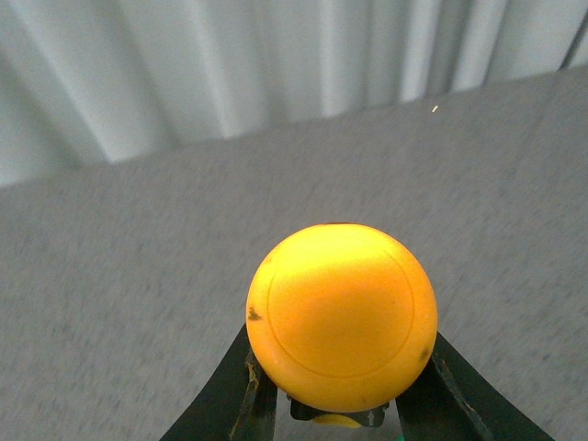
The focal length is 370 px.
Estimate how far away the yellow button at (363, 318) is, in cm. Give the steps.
Real size ≈ 3.7 cm
Edge pixels: (246, 318), (436, 318)
Apparent size = 436 − 246 = 190 px
Distance = focal length × real size / apparent size = 370 × 3.7 / 190 = 7.2 cm
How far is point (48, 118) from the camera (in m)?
0.450
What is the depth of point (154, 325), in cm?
32.9
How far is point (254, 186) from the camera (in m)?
0.439
